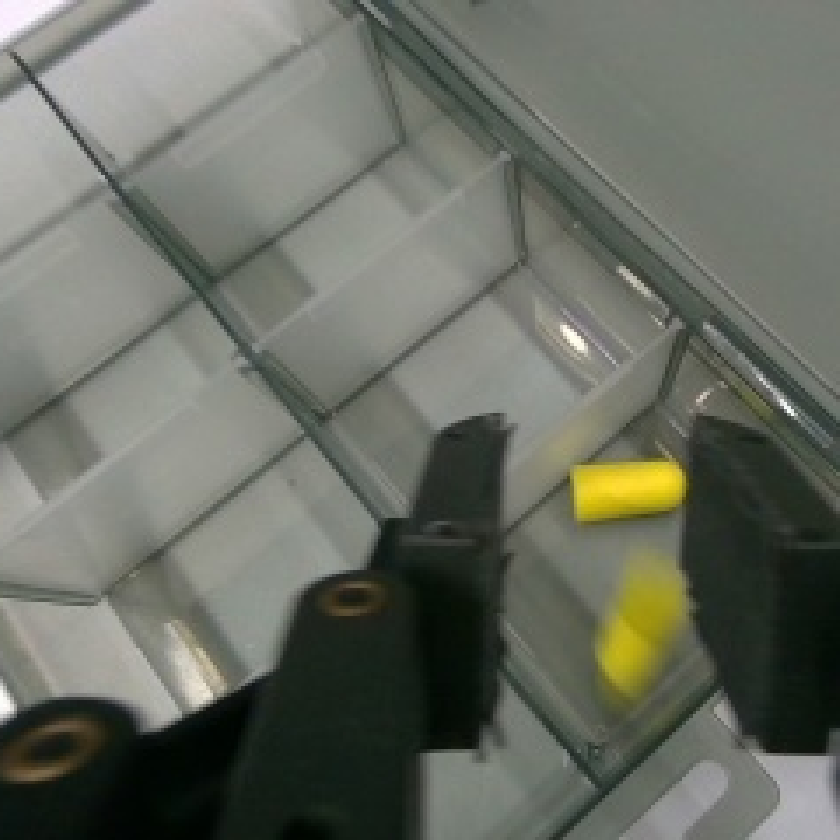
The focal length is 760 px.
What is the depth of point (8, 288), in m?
0.152
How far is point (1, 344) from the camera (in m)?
0.160
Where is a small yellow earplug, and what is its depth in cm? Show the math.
Pixel: (649, 614)
Edges: (609, 704), (667, 562)
Apparent span = √((667 - 609)² + (704 - 562)²) = 153 px
True span ≈ 3.2 cm
Depth = focal length × true span / apparent span = 760 × 3.2 / 153 = 15.9 cm
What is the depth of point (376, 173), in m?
0.197
